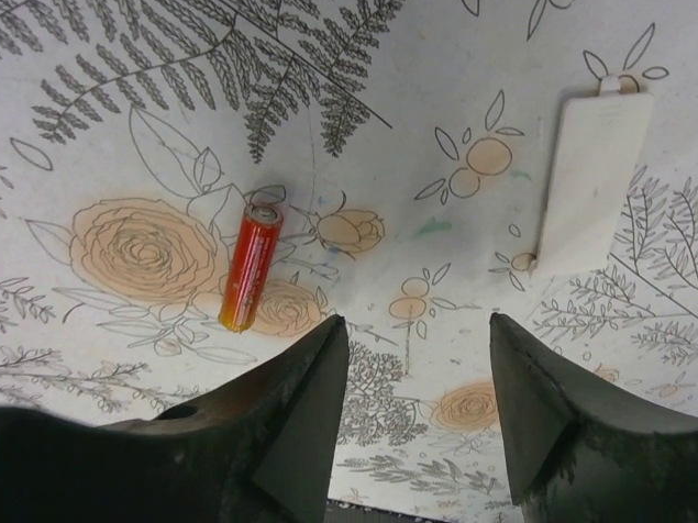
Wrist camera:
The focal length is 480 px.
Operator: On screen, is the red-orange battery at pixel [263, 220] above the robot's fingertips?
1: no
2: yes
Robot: 2
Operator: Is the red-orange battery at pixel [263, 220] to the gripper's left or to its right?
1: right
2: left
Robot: 2
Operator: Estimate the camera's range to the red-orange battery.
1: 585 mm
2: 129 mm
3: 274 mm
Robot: 2
